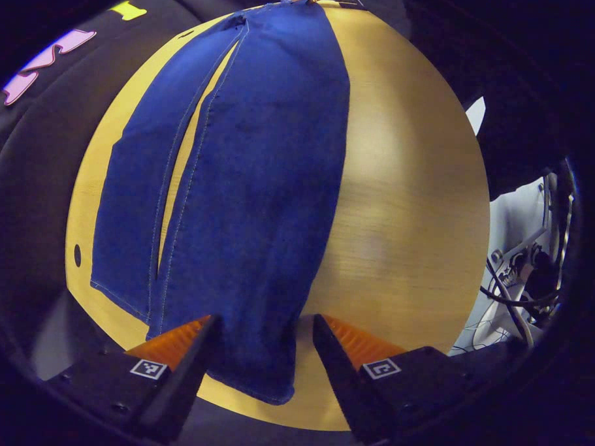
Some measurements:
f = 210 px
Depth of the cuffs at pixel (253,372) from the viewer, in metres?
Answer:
The camera is 0.148 metres from the cuffs at pixel (253,372).
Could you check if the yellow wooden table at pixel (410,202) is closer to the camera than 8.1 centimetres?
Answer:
nope
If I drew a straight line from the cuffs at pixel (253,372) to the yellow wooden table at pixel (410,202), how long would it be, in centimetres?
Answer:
About 22.2 centimetres.
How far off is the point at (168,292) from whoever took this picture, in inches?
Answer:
Looks like 7.1 inches.
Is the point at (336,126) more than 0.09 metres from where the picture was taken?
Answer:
yep
